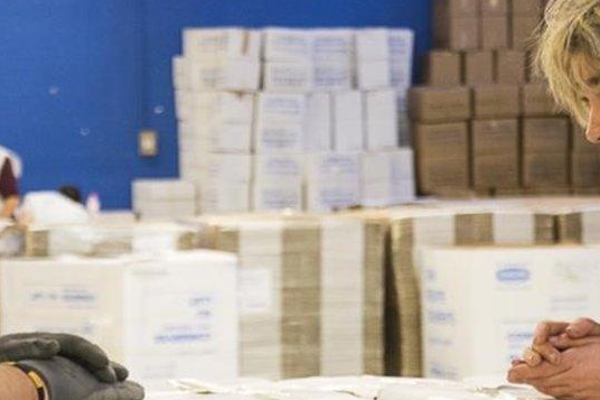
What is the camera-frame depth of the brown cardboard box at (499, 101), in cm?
1303.9
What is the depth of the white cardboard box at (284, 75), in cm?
1244.5
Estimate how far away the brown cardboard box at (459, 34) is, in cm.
1343.0
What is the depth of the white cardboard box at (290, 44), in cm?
1240.6
